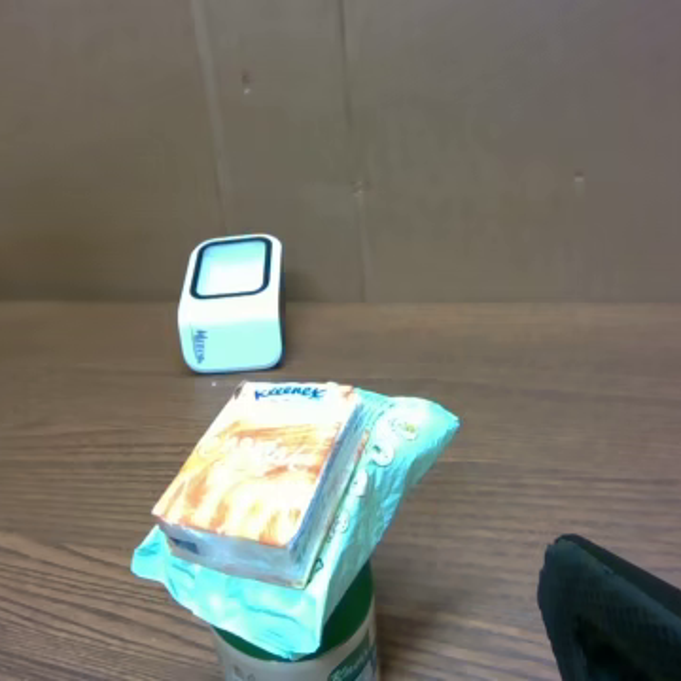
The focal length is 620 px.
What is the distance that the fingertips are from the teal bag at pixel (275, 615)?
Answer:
Around 11.3 cm to the teal bag at pixel (275, 615).
